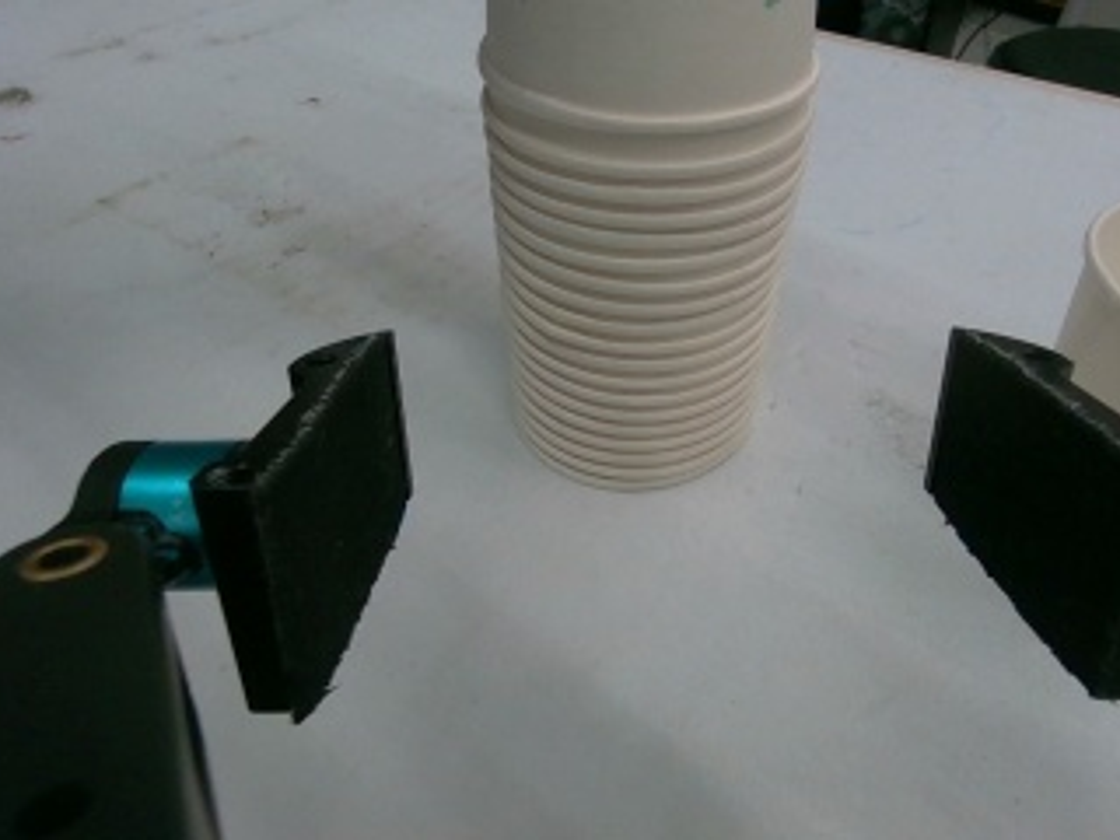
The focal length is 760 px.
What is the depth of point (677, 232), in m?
0.154
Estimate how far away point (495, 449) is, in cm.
21.7
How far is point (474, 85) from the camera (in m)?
0.404
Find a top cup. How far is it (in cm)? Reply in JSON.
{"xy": [642, 64], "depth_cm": 13.2}
